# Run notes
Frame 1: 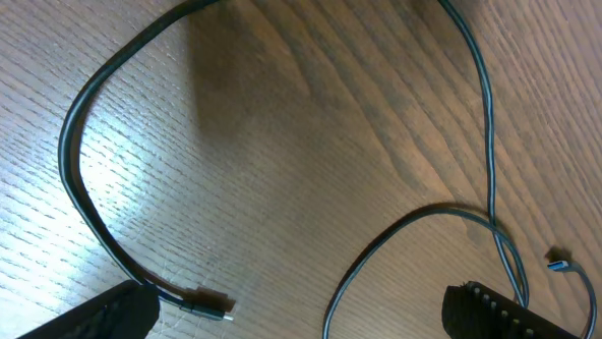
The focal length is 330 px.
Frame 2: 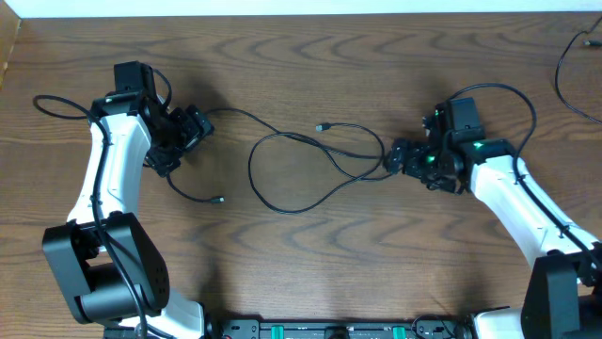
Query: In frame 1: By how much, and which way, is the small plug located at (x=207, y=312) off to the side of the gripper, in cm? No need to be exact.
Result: Left: 6 centimetres.
